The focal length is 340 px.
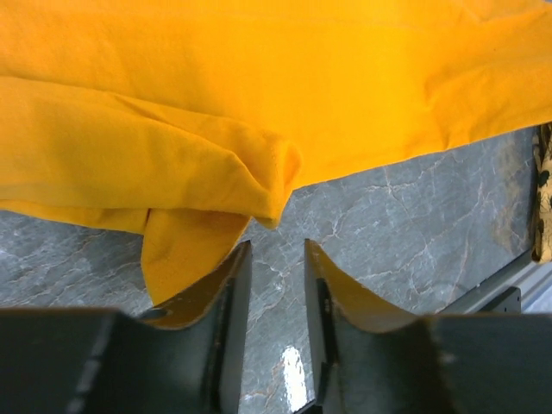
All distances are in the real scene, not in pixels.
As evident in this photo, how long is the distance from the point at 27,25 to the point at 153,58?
4.8 centimetres

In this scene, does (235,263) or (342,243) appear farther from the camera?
(342,243)

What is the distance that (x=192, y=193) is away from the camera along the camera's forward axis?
0.141m

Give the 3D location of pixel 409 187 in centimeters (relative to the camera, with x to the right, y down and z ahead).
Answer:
(11.2, -1.8, 29.5)

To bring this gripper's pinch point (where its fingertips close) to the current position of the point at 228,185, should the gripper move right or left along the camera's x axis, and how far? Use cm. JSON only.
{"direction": "left", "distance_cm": 2.0}

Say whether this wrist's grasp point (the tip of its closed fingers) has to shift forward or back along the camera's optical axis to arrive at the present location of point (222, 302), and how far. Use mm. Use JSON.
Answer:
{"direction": "back", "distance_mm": 65}

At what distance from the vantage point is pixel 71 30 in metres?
0.141

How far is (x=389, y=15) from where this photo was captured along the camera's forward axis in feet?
0.845

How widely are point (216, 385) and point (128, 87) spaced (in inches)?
5.55

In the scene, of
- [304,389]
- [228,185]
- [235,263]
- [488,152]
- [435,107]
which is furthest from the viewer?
[488,152]

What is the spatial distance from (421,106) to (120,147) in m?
0.247

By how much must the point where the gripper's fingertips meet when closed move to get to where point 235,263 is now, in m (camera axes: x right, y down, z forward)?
(-0.014, 0.000, -0.033)

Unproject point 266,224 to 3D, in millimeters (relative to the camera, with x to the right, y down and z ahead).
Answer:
(-6, 7, 143)

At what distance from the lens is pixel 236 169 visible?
13.8cm

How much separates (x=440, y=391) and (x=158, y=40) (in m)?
0.180

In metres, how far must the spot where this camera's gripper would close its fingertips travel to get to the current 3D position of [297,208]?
0.077

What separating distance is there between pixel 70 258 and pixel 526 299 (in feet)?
1.858

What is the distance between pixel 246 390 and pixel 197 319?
6.57 inches

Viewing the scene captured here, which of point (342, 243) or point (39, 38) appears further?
point (342, 243)

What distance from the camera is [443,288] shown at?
1.120 ft

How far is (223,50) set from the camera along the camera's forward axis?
0.182 m

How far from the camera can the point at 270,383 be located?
0.219 m

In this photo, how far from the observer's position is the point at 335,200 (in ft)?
0.795

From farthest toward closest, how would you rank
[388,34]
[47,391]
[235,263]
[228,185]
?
[388,34]
[228,185]
[235,263]
[47,391]

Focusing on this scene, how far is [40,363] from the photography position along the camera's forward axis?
3.0 centimetres

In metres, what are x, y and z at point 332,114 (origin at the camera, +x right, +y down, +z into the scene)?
(0.035, -0.065, 0.232)

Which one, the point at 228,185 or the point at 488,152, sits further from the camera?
the point at 488,152
